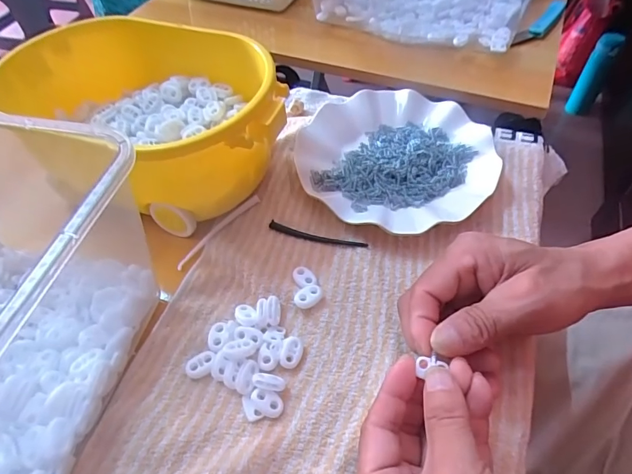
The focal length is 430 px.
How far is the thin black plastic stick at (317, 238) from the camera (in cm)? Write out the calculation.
Opposite edges: (269, 222), (367, 247)
True size ~ 8.5 cm
Apparent size = sqrt((367 - 269)**2 + (247 - 222)**2) = 101 px
Depth = focal length * true size / apparent size = 430 * 8.5 / 101 = 36.2 cm
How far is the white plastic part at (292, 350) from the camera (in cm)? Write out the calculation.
Opposite edges: (291, 336), (291, 369)
True size ~ 2.3 cm
Apparent size = 369 - 336 = 33 px
Depth = focal length * true size / apparent size = 430 * 2.3 / 33 = 30.0 cm
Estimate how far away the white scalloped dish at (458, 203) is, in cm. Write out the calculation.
Opposite edges: (294, 162), (502, 162)
True size ~ 19.8 cm
Apparent size = 502 - 294 = 208 px
Depth = focal length * true size / apparent size = 430 * 19.8 / 208 = 40.9 cm
